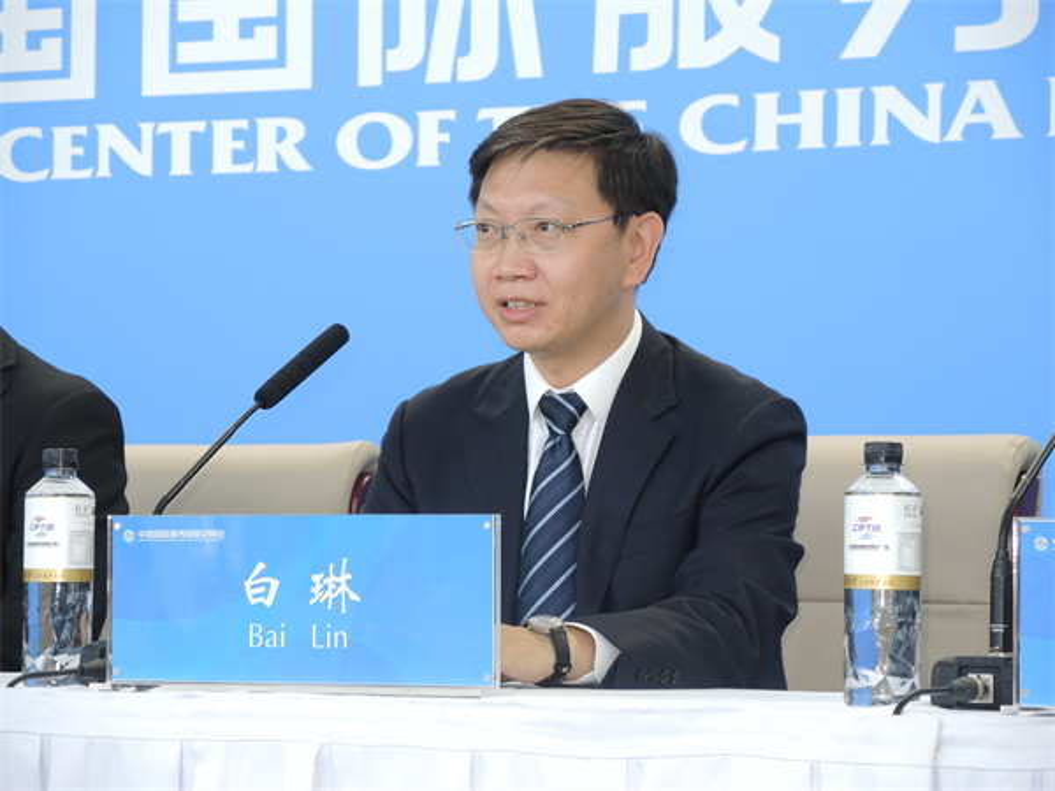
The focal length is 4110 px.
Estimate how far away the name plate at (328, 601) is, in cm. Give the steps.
Edge pixels: (110, 601), (502, 601)
Physical span ≈ 34.0 cm
Apparent span = 502 - 110 = 392 px
Depth = focal length * physical span / apparent span = 4110 * 34.0 / 392 = 356.5 cm
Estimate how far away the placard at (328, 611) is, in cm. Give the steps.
Edge pixels: (108, 599), (502, 599)
Physical span ≈ 34.2 cm
Apparent span = 502 - 108 = 394 px
Depth = focal length * physical span / apparent span = 4110 * 34.2 / 394 = 356.8 cm
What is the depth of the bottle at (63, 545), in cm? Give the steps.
Edge pixels: (60, 449), (56, 670)
Physical span ≈ 20.4 cm
Apparent span = sqrt((60 - 56)^2 + (670 - 449)^2) = 221 px
Depth = focal length * physical span / apparent span = 4110 * 20.4 / 221 = 379.4 cm
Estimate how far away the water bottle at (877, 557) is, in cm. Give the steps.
Edge pixels: (882, 442), (882, 704)
Physical span ≈ 21.7 cm
Apparent span = 704 - 442 = 262 px
Depth = focal length * physical span / apparent span = 4110 * 21.7 / 262 = 340.4 cm
